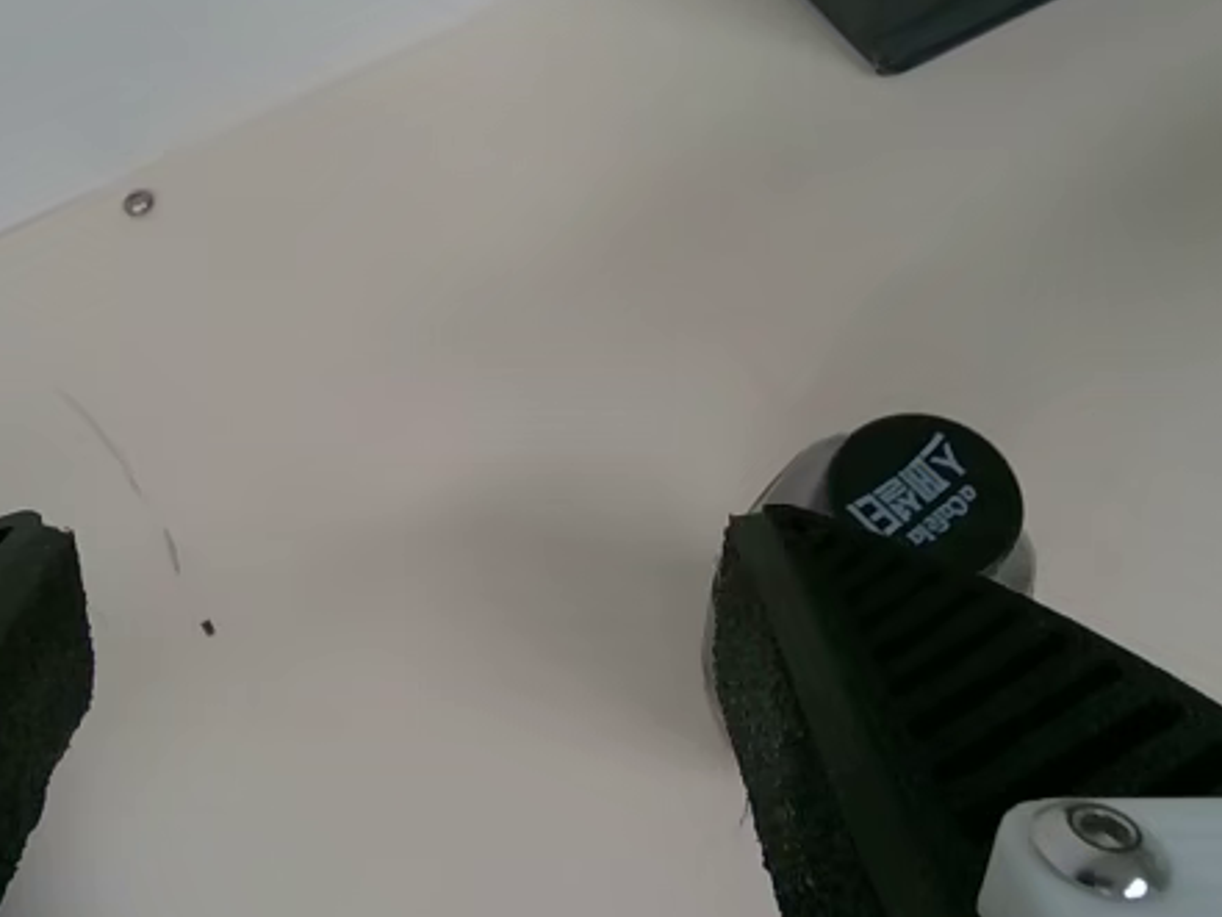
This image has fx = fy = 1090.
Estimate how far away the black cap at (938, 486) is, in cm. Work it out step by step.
Real size ≈ 3.7 cm
Opposite edges: (840, 447), (1020, 519)
Size in the image = √((1020 - 840)² + (519 - 447)²) = 194 px
Distance from the camera = focal length × real size / size in the image = 1090 × 3.7 / 194 = 20.8 cm
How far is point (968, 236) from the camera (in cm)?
43.1
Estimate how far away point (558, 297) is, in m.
0.442
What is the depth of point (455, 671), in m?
0.381
